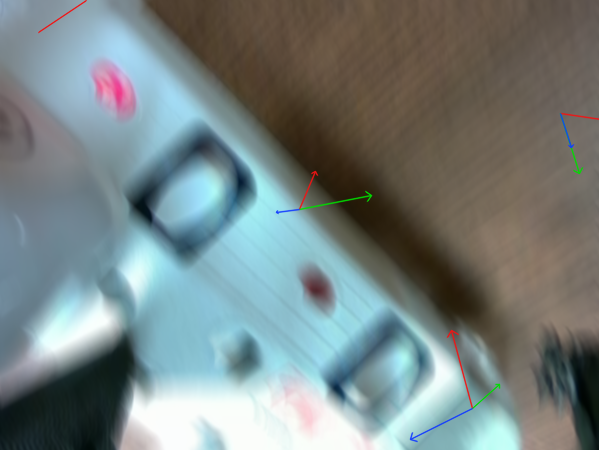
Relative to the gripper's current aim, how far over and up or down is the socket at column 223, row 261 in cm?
2.5 centimetres to the left and 2.2 centimetres up
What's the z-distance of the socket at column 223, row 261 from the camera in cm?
9.0 centimetres
